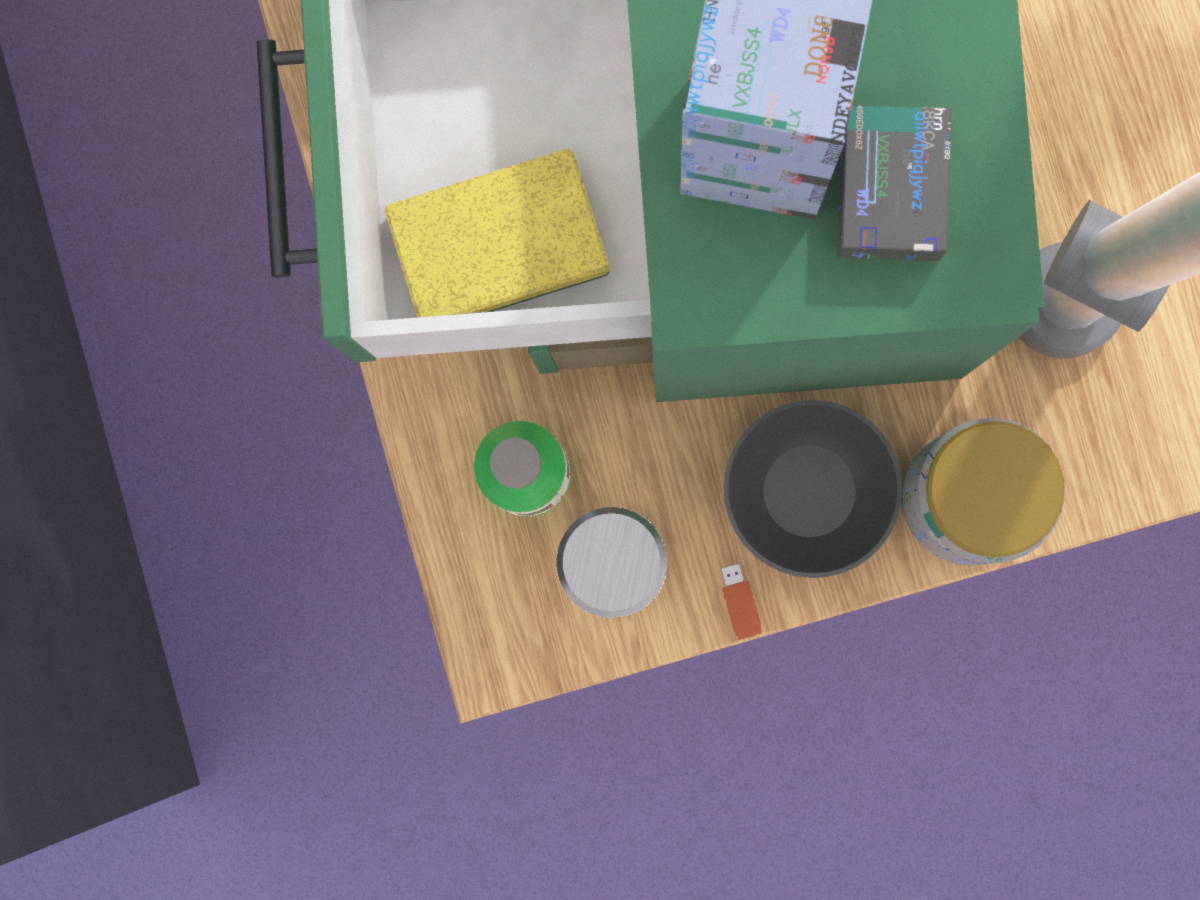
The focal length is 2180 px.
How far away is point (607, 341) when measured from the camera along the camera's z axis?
4.294 ft

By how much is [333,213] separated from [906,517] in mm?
451

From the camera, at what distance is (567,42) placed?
4.192 feet

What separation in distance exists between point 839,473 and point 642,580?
0.612ft

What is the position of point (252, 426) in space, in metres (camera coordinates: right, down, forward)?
(-0.347, -0.023, 2.176)

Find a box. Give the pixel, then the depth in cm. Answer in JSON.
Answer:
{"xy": [770, 101], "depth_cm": 93.8}

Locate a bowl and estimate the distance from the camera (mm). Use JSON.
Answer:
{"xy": [812, 488], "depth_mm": 1411}

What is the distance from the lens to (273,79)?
3.990 ft

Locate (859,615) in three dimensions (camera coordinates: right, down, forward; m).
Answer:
(0.256, 0.163, 2.144)

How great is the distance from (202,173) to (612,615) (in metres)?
1.058

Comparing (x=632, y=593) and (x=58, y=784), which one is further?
(x=58, y=784)

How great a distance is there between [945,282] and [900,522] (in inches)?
12.55

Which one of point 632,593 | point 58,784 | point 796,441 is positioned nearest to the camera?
point 632,593

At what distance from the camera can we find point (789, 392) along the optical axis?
1420mm

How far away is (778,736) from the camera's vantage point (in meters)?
2.139

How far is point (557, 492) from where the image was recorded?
134.3 cm

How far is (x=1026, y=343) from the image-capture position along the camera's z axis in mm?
1409

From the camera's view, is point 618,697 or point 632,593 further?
point 618,697

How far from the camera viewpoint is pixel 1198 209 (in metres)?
0.913
